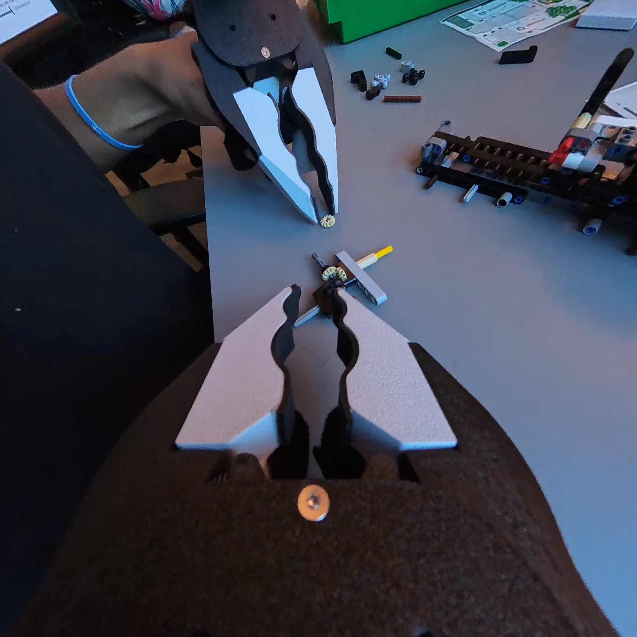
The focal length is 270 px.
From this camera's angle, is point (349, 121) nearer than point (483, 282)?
No

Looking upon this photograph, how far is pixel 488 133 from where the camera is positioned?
24.3 centimetres

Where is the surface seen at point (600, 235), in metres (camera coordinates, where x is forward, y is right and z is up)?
(0.180, 0.190, 0.056)

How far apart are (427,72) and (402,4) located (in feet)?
0.45

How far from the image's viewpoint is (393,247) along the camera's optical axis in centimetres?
20.9

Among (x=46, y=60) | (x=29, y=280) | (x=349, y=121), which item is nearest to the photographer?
(x=29, y=280)

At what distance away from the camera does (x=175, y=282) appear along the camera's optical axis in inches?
9.37

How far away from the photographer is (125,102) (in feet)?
0.80

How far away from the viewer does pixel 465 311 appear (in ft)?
0.58

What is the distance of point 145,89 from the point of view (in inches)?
9.20

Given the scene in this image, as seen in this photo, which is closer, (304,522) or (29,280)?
(304,522)

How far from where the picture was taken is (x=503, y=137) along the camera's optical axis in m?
0.24

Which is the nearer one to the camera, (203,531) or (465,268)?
(203,531)

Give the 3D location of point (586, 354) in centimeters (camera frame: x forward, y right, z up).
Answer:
(15.1, 15.2, -2.1)

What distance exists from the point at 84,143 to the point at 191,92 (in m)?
0.14

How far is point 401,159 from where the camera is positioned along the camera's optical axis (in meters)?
0.25

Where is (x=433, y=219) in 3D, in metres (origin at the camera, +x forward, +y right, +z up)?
(0.214, 0.092, 0.079)

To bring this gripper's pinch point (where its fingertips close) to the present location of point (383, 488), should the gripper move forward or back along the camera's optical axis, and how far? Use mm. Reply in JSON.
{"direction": "back", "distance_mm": 101}

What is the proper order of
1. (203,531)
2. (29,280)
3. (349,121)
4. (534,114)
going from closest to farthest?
1. (203,531)
2. (29,280)
3. (534,114)
4. (349,121)

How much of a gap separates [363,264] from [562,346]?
5.11 inches

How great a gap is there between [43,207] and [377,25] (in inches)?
18.02

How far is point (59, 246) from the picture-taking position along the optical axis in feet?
0.53

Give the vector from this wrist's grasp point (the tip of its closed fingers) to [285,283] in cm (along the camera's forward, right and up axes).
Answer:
(6.0, -2.5, 1.3)

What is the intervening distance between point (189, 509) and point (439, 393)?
6.6 cm

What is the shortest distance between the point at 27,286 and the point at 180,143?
3.080 ft

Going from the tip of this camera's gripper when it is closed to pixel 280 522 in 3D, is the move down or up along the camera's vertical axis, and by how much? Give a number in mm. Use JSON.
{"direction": "down", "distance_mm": 51}

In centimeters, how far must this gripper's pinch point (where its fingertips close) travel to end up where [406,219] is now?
11.9
